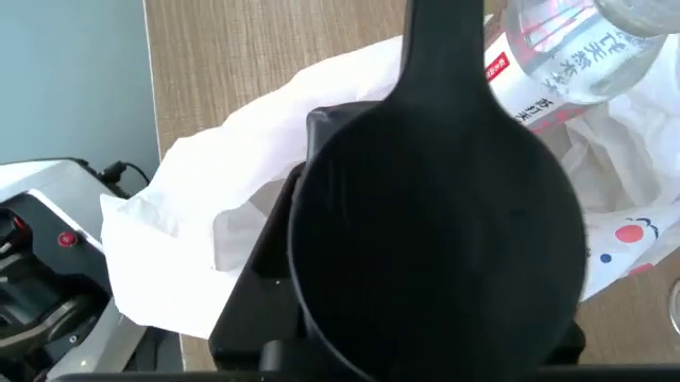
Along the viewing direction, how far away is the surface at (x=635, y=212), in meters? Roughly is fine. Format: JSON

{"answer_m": 0.18}

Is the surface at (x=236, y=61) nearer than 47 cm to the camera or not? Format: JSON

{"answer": true}

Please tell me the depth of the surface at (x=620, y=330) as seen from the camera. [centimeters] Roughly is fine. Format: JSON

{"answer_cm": 26}

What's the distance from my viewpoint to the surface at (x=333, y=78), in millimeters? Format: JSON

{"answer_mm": 208}

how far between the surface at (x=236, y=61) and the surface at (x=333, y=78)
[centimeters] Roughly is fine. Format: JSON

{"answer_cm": 10}

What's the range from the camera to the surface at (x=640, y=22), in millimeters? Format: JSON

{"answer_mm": 108}

